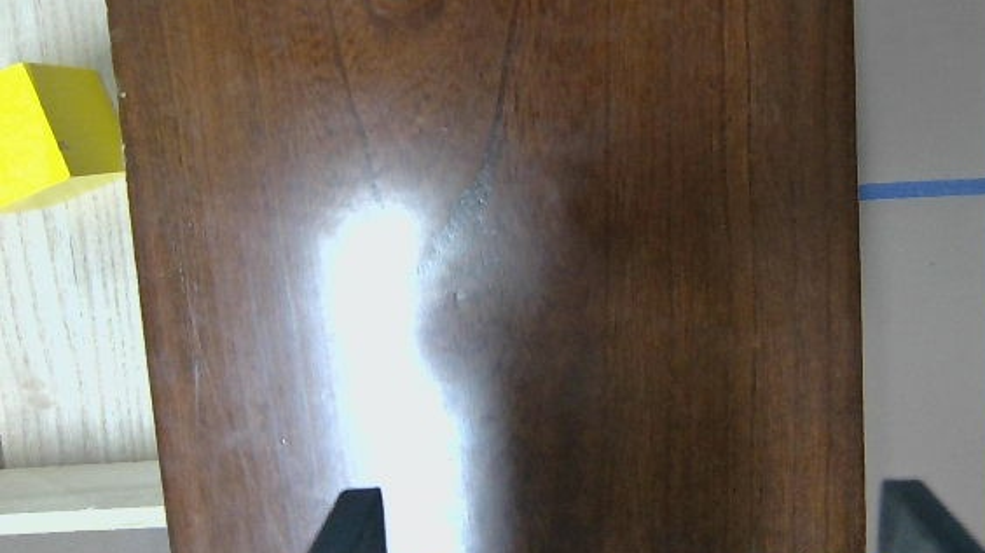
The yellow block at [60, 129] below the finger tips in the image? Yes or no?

no

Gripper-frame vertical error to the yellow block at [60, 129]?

up 7.1 cm

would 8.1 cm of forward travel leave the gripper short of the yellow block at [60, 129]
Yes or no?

yes

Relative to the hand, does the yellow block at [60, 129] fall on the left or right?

left

